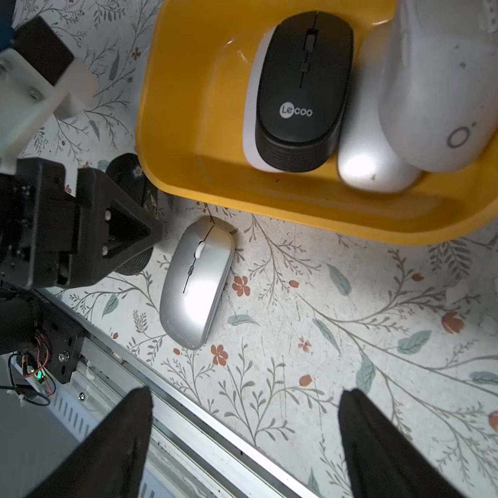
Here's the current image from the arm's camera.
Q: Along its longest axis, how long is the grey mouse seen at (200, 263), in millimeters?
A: 109
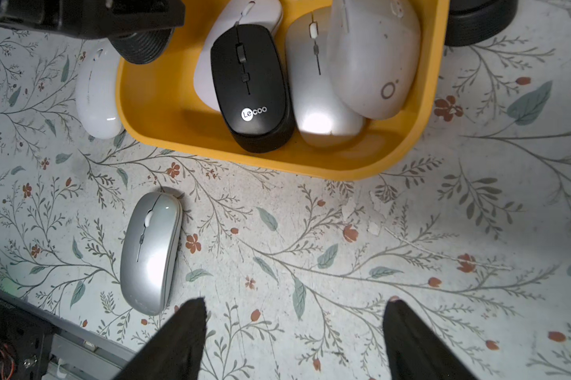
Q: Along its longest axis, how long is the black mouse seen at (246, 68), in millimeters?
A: 99
